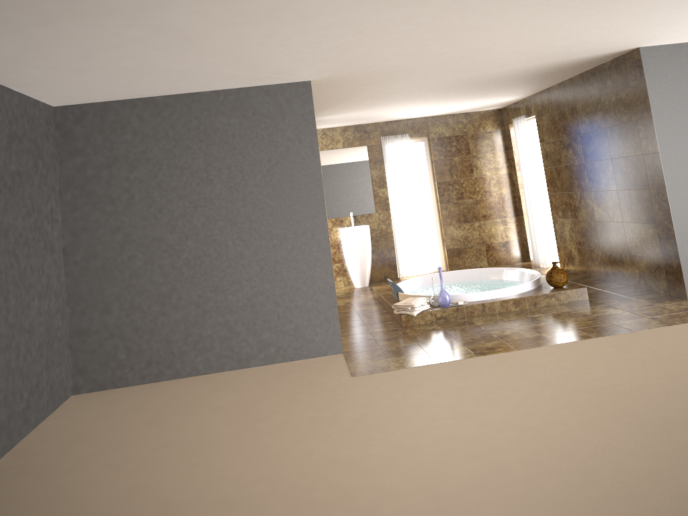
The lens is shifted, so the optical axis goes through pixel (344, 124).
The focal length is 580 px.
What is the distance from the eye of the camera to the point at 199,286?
5.15 m

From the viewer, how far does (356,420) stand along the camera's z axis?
360 centimetres

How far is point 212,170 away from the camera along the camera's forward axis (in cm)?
529

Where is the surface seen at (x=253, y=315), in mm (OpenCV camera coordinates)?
(-803, 1696, 5157)

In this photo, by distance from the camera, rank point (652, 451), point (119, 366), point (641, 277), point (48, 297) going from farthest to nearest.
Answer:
point (641, 277)
point (119, 366)
point (48, 297)
point (652, 451)

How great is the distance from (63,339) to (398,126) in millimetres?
5861

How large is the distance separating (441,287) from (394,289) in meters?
0.89

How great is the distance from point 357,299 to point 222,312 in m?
2.97

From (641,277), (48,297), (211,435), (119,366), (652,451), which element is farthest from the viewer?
(641,277)

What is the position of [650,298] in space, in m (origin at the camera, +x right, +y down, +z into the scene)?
(3.06, 1.74, 5.79)

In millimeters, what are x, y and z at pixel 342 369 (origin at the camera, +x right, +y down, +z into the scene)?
(-14, 1989, 4719)

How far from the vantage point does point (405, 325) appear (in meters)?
5.88

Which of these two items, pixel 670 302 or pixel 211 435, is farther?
pixel 670 302

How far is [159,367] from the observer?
16.5 feet

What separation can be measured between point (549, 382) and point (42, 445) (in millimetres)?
3382

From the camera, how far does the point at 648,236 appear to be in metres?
6.07

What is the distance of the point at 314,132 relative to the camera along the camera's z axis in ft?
17.8

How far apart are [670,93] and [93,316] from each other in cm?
585

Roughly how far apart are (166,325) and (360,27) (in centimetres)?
314

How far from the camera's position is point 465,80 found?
257 inches

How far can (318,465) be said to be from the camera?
10.0ft

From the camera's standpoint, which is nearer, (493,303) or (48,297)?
(48,297)

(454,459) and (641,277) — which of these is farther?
(641,277)
